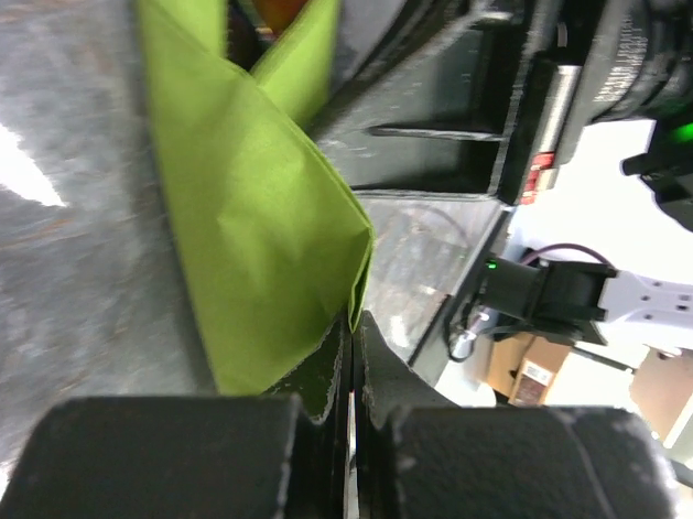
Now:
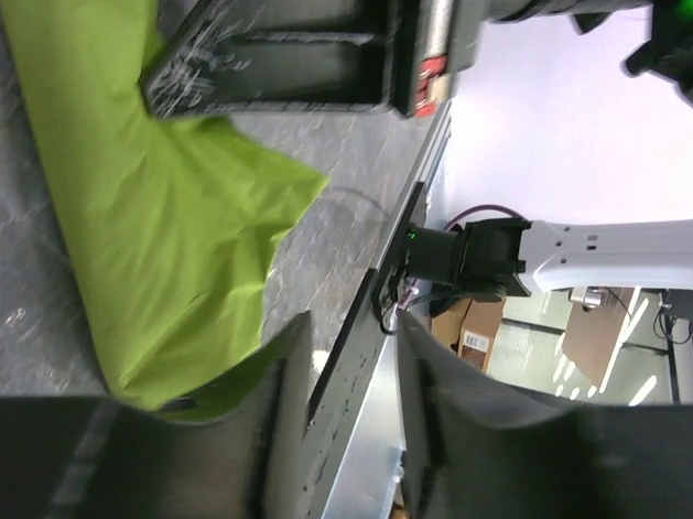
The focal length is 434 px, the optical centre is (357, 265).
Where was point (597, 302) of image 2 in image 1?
[676, 353]
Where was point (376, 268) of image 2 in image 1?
[452, 294]
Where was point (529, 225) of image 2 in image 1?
[614, 273]
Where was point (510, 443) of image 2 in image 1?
on the gripper
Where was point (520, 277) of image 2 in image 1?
[598, 325]
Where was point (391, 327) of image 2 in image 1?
[457, 353]
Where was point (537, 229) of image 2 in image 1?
[623, 279]
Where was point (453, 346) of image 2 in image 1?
[512, 372]
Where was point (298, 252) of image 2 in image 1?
[389, 282]
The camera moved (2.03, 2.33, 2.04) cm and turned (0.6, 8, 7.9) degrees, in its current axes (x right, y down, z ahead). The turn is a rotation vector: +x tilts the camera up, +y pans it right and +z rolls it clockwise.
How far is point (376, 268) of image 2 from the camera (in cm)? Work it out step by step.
Match in image 1: (452, 294)
Lens distortion: small
With the camera's turn undone = (452, 294) rotated by (-0.6, -8, -7.9) degrees = (394, 289)
Shift in y = 289 - 268 = 21 px
Pixels from centre = 289 - 265 = 24 px
Depth = (focal length * move down - pixels from centre * move ahead) / shift = (434 * 2.33 - 24 * 2.04) / 21 = (1011.22 - 48.96) / 21 = 962.26 / 21 = 45.8 cm
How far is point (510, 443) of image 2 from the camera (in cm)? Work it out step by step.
Match in image 1: it moves with the camera, so can't triangulate
Depth by eye: about 4.2 cm
